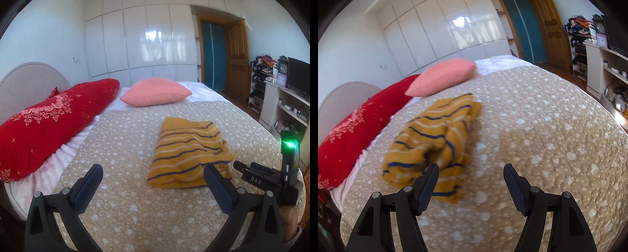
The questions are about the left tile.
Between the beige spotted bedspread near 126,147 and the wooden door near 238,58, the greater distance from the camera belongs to the wooden door.
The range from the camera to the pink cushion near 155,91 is 67cm.
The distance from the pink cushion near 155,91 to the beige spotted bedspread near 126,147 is 40cm.
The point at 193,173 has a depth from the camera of 22cm.
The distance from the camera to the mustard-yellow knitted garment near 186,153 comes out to 25cm.
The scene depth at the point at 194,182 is 24cm.
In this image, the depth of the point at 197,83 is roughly 131cm.
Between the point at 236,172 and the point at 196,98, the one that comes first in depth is the point at 236,172.
